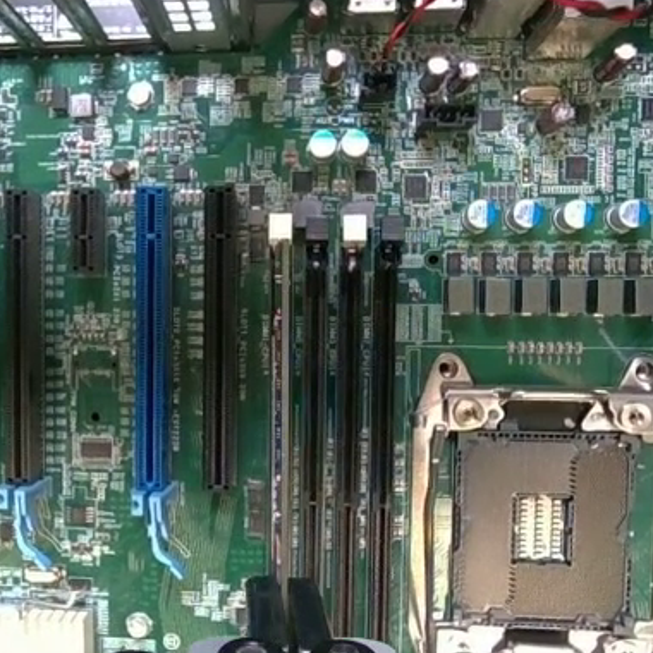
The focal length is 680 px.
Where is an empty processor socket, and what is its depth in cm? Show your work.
Location: (543, 524)
Endpoints: (538, 625), (546, 435)
Span in pixels = sqrt((546 - 538)^2 + (625 - 435)^2) = 190 px
Real span: about 5.7 cm
Depth = focal length * real span / span in pixels = 680 * 5.7 / 190 = 20.4 cm
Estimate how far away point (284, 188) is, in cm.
20.5
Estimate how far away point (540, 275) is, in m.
0.198
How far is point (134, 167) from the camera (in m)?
0.209
